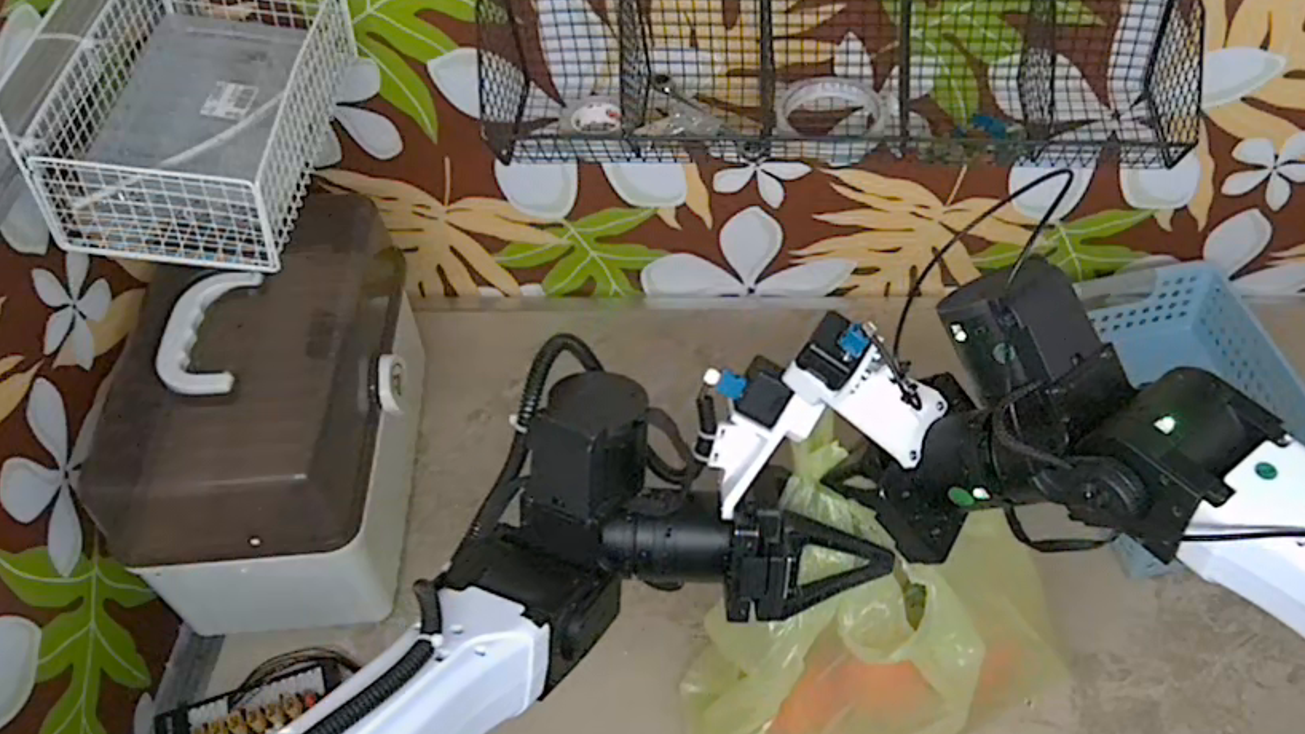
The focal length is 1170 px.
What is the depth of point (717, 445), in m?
0.692
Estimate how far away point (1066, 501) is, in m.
0.578
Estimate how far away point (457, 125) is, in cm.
110.2
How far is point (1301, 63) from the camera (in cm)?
104.6
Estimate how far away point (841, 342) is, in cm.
64.2
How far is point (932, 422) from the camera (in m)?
0.678
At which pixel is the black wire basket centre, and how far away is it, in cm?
(772, 34), 98.7 cm
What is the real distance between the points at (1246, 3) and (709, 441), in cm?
64.7
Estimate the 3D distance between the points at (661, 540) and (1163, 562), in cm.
28.8
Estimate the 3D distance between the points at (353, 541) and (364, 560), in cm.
2.5
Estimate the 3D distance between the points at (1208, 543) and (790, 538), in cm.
24.5
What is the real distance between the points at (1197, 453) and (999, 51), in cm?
57.4
